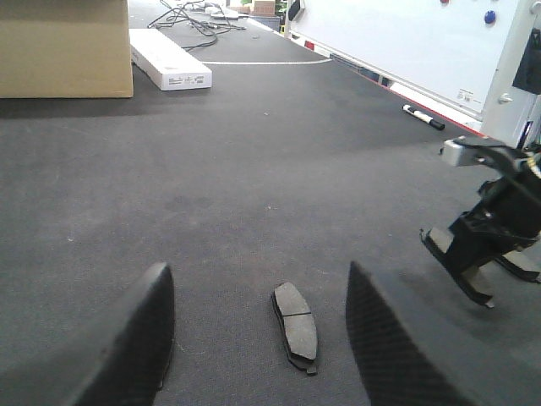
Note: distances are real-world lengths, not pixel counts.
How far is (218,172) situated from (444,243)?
1.251ft

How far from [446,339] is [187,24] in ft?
6.950

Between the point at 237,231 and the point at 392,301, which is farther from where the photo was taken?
the point at 237,231

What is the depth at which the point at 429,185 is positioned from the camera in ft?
2.494

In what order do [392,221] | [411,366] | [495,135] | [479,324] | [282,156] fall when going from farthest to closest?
[495,135] > [282,156] > [392,221] > [479,324] > [411,366]

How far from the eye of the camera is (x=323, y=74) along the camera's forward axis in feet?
4.634

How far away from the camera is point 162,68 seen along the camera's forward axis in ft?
3.679

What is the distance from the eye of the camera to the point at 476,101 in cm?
106.2

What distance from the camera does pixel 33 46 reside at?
0.908 m

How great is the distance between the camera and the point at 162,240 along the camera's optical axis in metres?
0.554

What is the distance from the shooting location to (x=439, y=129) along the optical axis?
3.362 feet

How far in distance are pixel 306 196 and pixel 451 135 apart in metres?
0.505

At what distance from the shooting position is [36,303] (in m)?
0.444

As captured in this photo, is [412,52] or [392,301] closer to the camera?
[392,301]

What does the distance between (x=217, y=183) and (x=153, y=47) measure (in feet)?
2.564

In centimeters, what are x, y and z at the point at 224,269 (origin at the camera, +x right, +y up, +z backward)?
(-4.5, -10.4, -51.6)

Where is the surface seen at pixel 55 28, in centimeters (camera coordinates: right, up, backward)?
(-44.0, 33.7, -90.1)

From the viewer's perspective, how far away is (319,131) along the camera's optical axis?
95.3 cm

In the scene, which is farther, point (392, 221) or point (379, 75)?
point (379, 75)

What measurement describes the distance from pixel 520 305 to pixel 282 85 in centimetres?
91.1

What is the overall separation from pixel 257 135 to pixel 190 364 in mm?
576

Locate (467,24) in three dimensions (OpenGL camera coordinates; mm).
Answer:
(523, 408, -1062)

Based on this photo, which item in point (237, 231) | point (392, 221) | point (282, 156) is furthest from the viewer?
point (282, 156)
